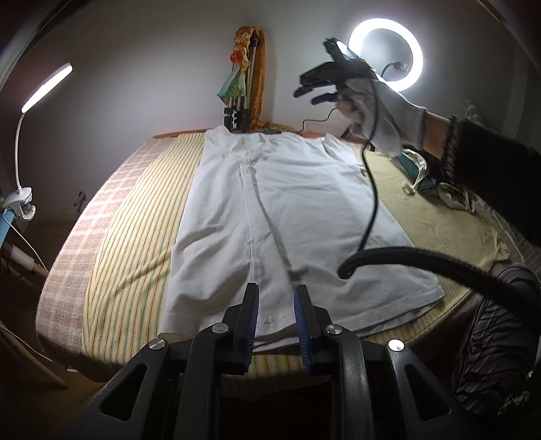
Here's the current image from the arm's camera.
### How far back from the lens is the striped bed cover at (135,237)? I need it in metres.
Around 0.233 m.

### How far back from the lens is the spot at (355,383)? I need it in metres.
Around 0.046 m.

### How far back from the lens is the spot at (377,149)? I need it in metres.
Around 0.252 m.

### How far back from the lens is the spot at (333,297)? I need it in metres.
Around 0.197 m.

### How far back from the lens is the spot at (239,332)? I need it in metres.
Around 0.074 m.

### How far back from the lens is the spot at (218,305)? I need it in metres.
Around 0.172 m.

